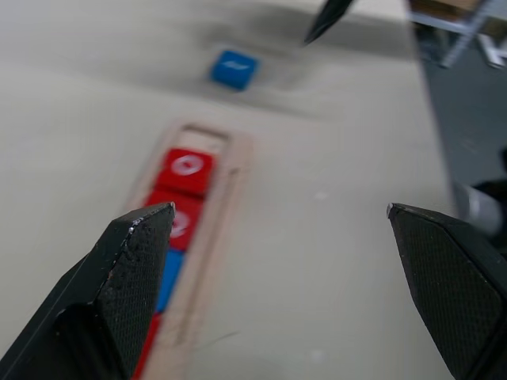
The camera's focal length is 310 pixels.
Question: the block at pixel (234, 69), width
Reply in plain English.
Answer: 3.0 cm or so.

